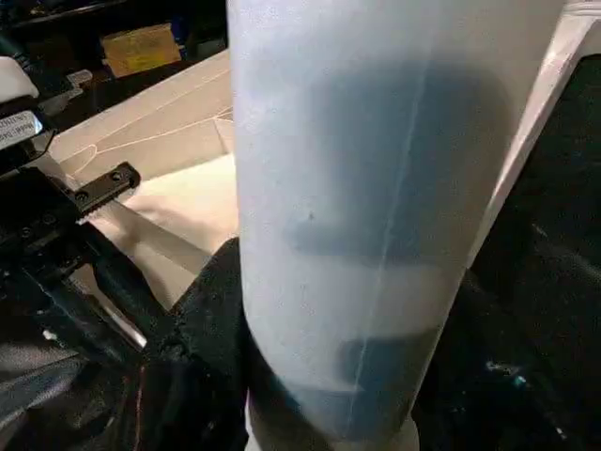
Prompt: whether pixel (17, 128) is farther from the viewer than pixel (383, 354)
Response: Yes

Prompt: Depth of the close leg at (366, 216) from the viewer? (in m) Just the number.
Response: 0.049

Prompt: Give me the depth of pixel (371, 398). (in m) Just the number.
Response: 0.068

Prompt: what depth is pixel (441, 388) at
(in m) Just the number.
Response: 0.069

